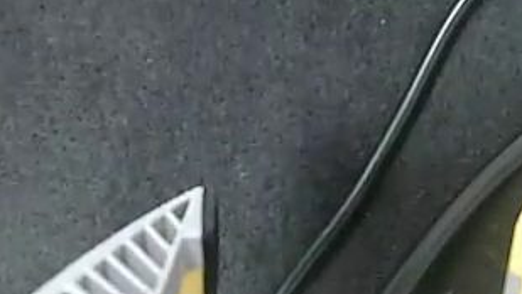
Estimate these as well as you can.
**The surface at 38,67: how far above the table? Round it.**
It's 0.00 m up.

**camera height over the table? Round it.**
The camera is at 0.15 m.

